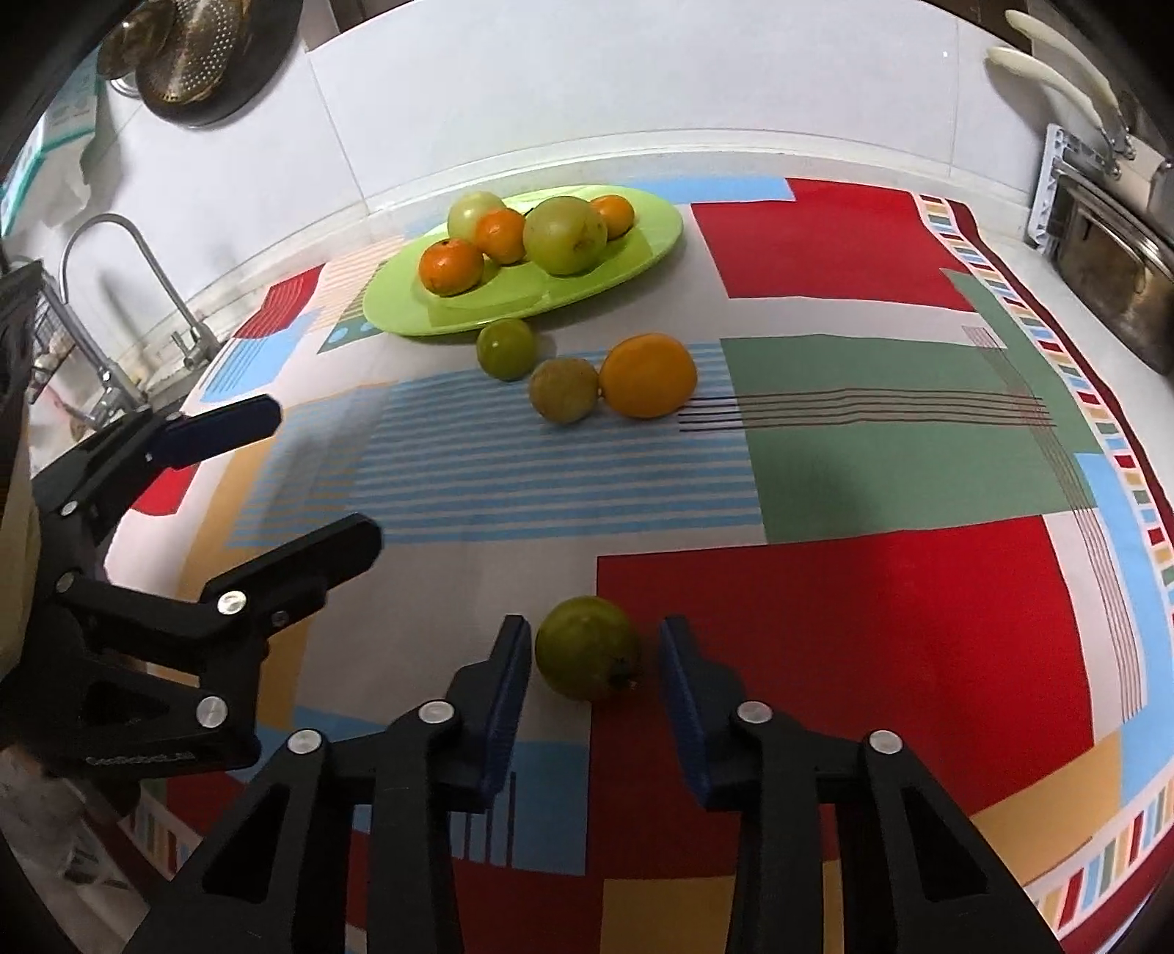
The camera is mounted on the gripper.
how wide would u say the green fruit at (587, 646) is
In mm, please. Digits only. Answer: 28
Please compute the straight-line distance between the patterned cloth at (844, 470) and the green fruit at (587, 646). In mm, please. Digits only. Answer: 113
Compare the patterned cloth at (844, 470) with the green plate at (646, 242): which one is closer to the camera? Answer: patterned cloth
camera to the green fruit at (587, 646) distance pls
In mm, please. Digits only. Answer: 107
